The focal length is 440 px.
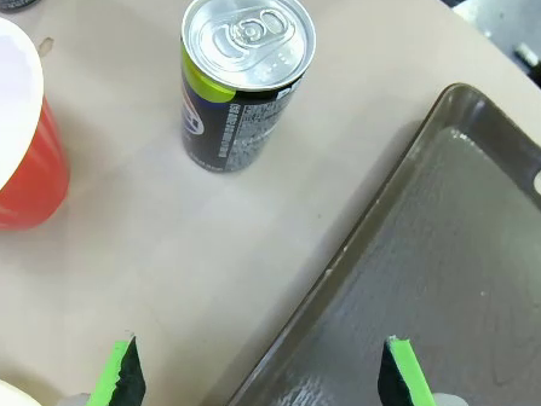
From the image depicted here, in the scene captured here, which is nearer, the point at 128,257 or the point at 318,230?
the point at 128,257

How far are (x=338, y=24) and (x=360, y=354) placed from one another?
8.96 inches

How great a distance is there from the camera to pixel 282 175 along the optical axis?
10.65 inches

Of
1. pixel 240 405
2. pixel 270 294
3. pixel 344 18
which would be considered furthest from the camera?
pixel 344 18

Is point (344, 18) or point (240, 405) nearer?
point (240, 405)

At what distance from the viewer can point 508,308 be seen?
0.271 m

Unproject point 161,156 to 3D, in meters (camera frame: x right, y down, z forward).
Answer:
(-0.066, -0.029, 0.261)

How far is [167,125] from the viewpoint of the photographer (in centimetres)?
26.6

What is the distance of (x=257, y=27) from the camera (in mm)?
158

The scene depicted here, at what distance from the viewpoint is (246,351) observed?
24.5 centimetres

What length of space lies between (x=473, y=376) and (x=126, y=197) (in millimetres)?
254

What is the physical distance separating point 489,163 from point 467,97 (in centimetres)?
5.2

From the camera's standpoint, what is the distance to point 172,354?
0.779 feet

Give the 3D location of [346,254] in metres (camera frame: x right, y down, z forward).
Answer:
(0.046, 0.031, 0.260)

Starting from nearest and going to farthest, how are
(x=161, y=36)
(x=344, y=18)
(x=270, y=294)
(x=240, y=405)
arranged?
(x=240, y=405) → (x=270, y=294) → (x=161, y=36) → (x=344, y=18)

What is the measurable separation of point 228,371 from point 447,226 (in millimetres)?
168

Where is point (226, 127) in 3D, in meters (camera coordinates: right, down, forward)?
(-0.019, -0.033, 0.189)

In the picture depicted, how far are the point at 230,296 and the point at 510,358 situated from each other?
200 mm

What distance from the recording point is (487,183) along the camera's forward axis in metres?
0.288

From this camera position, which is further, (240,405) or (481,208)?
(481,208)

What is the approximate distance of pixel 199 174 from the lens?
26.2 cm

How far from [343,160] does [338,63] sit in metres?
0.071

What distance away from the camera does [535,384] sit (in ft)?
0.861
